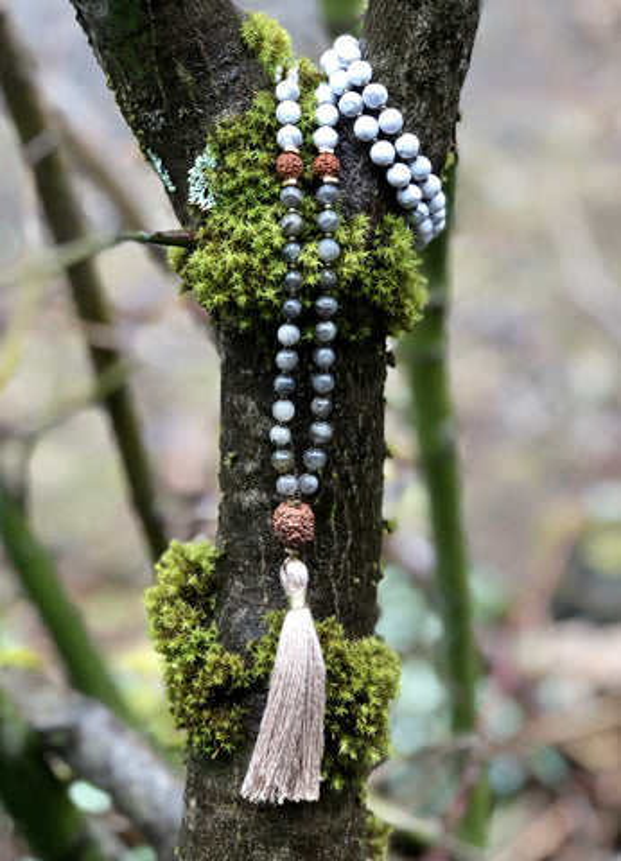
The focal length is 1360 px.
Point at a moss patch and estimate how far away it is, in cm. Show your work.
Location: (236, 675)
Opposite edges: (146, 605), (388, 738)
Size in the image = sqrt((388 - 146)^2 + (738 - 605)^2) = 276 px
True size: about 10.0 cm
Distance from the camera = focal length * true size / size in the image = 1360 * 10.0 / 276 = 49.3 cm
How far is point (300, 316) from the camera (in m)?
0.47
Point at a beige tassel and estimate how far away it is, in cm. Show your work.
Location: (291, 707)
Opposite edges: (280, 802), (302, 562)
Size in the image = sqrt((302 - 280)^2 + (802 - 562)^2) = 241 px
True size: about 8.2 cm
Distance from the camera = focal length * true size / size in the image = 1360 * 8.2 / 241 = 46.3 cm
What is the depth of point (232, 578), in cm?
49.8
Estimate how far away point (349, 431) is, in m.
0.48
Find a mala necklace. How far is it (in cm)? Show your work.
Location: (295, 521)
Opposite edges: (273, 800), (354, 42)
Size in the image = sqrt((354 - 273)^2 + (800 - 42)^2) = 762 px
True size: about 26.3 cm
Distance from the camera = focal length * true size / size in the image = 1360 * 26.3 / 762 = 46.9 cm
